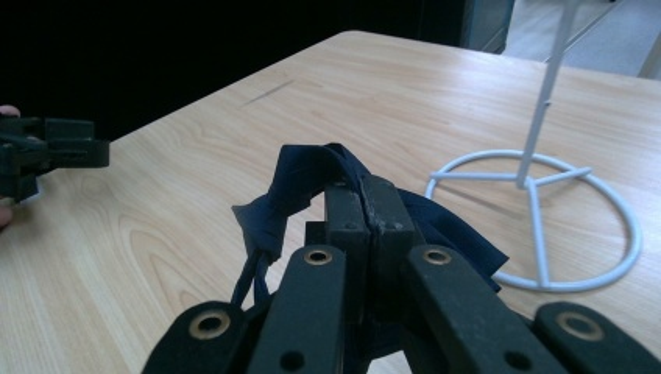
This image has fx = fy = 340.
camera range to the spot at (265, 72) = 503 millimeters
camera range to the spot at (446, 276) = 64 millimeters
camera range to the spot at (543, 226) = 232 millimeters
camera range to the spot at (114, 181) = 341 millimeters
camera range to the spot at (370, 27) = 1351 millimeters
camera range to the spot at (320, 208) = 272 millimeters
